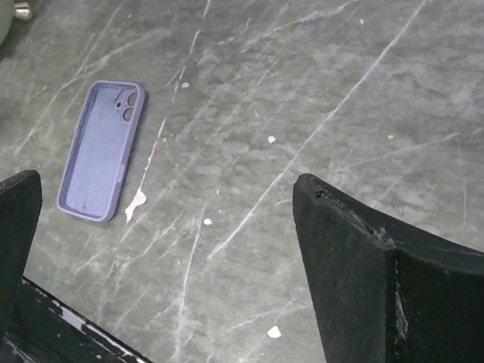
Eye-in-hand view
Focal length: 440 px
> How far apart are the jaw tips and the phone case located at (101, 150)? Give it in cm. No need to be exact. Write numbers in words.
Thirty-four centimetres.
